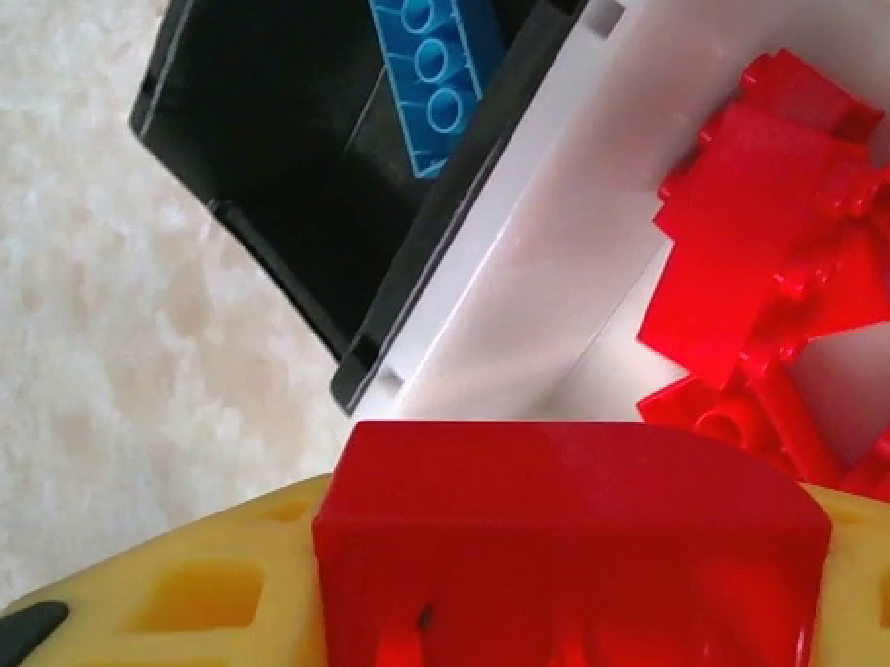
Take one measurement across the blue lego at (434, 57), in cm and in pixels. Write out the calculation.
Actual size ≈ 3.6 cm
Edge pixels: (388, 70), (502, 40)
Size in the image = √((502 - 388)² + (70 - 40)²) = 118 px
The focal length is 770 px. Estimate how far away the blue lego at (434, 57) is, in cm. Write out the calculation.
Depth = focal length × actual size / size in the image = 770 × 3.6 / 118 = 23.5 cm
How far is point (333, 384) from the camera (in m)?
0.179
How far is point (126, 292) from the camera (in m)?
0.390
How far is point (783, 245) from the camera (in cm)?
13.6
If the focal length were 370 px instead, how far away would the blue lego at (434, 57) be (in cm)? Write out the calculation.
Depth = focal length × actual size / size in the image = 370 × 3.6 / 118 = 11.3 cm
